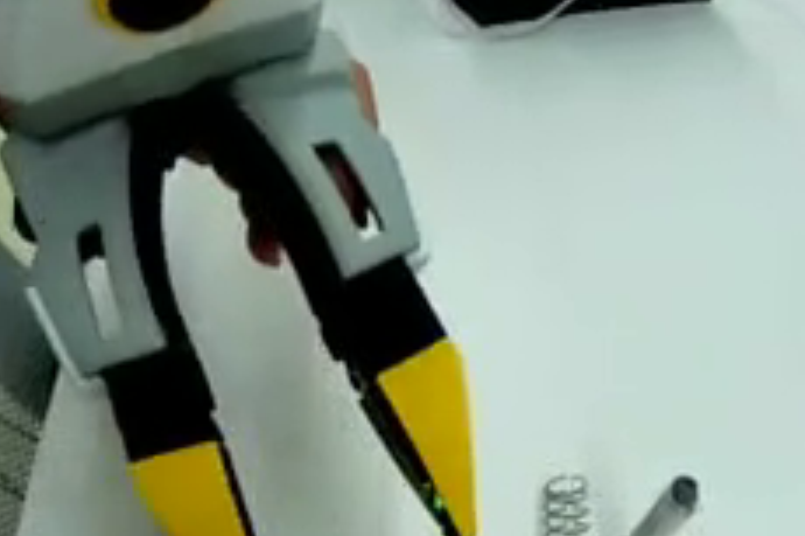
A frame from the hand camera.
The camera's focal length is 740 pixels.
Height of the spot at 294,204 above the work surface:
12.1 cm.
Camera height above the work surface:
23.9 cm.
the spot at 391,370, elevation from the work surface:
10.4 cm.
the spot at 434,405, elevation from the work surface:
9.9 cm.
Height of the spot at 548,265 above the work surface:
0.0 cm.
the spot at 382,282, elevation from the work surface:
11.3 cm.
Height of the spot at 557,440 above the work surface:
0.0 cm.
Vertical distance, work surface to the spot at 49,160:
13.5 cm.
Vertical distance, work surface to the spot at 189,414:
10.3 cm.
